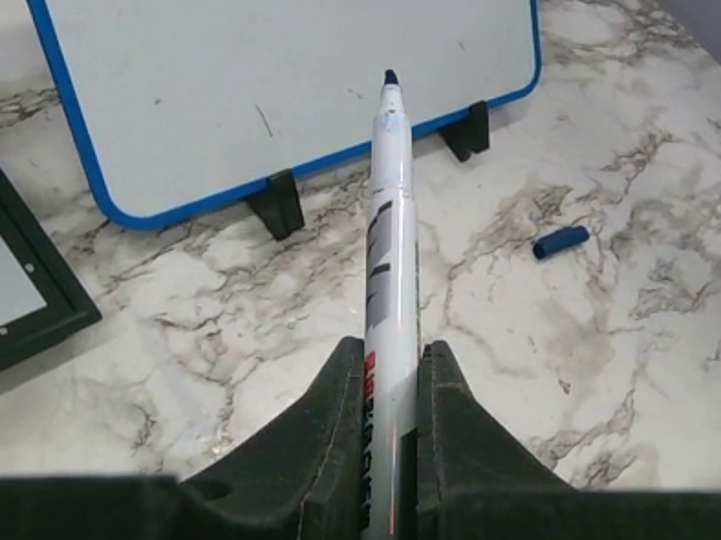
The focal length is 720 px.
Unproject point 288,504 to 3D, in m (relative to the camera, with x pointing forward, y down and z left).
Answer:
(0.070, 0.023, 0.007)

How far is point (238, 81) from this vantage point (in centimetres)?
35.0

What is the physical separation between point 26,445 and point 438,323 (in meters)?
0.199

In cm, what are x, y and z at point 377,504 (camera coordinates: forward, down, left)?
(10.5, 3.4, -0.3)

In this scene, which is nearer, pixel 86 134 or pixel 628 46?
pixel 86 134

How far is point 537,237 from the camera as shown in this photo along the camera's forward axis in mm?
444

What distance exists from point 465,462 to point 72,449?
0.810 ft

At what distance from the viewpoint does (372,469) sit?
4.30 inches

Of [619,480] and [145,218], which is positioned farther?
[619,480]

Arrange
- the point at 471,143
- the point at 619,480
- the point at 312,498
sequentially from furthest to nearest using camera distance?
the point at 471,143 → the point at 619,480 → the point at 312,498

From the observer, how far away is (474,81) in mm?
431

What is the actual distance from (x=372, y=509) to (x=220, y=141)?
27.4 cm

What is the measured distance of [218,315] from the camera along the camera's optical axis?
344 mm

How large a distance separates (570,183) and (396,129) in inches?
14.27

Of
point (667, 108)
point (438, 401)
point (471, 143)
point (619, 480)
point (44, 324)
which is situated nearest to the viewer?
point (438, 401)

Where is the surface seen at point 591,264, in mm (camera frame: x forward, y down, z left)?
(448, -4, -148)

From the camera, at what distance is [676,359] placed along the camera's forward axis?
43.0cm

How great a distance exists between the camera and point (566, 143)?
50.4cm

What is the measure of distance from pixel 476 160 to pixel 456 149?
17 mm

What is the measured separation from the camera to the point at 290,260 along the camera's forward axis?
1.223 ft

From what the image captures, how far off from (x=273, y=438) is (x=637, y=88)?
1.854 feet

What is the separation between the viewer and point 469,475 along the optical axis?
8.1 centimetres

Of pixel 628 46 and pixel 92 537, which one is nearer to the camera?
pixel 92 537
